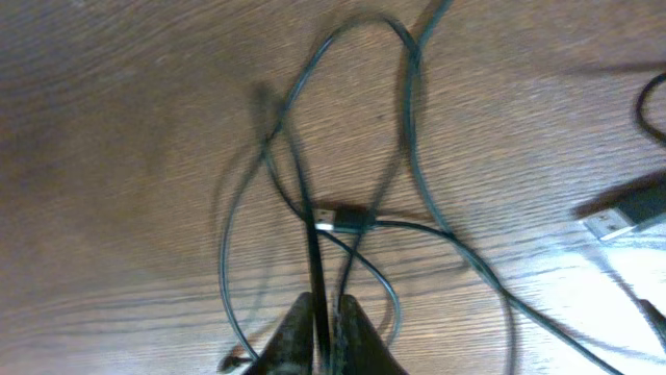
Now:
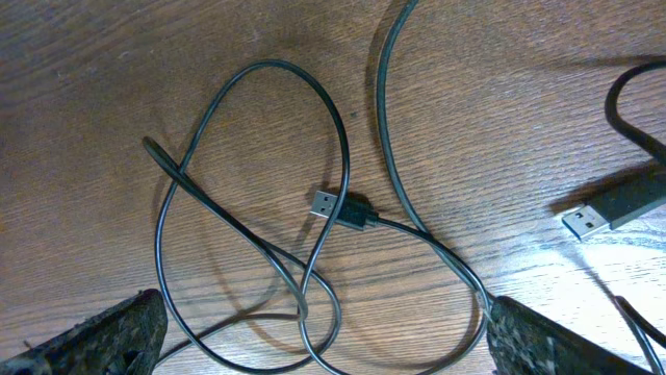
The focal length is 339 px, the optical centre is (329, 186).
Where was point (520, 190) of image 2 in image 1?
[544, 192]
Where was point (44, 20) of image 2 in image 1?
[89, 27]
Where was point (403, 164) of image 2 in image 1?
[428, 165]
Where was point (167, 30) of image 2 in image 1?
[203, 36]
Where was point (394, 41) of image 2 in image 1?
[422, 47]
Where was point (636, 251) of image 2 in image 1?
[661, 255]
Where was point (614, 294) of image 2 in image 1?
[639, 297]
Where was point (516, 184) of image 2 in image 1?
[540, 187]
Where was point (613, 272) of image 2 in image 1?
[638, 276]
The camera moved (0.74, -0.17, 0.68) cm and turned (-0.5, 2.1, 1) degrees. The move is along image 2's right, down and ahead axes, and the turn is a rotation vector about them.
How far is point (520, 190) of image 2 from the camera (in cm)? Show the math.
In image 1: (544, 192)
Lens distortion: small
Corrected for the turn = (544, 192) rotated by (0.5, -2.1, -1) degrees = (527, 185)
Parallax in x = 527 - 520 = 7 px, too small to triangulate
Depth ≈ 16.0 cm
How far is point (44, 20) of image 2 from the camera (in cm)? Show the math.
In image 1: (89, 27)
Lens distortion: small
Corrected for the turn = (89, 27) rotated by (0.5, -2.1, -1) degrees = (66, 23)
Parallax in x = 66 - 44 = 22 px
Pixels from centre = 66 - 329 = -263 px
Depth = (focal length * move right - pixels from centre * move ahead) / parallax = (339 * 0.74 - (-263) * 0.68) / 22 = (250.86 - (-178.84)) / 22 = 429.7 / 22 = 19.5 cm
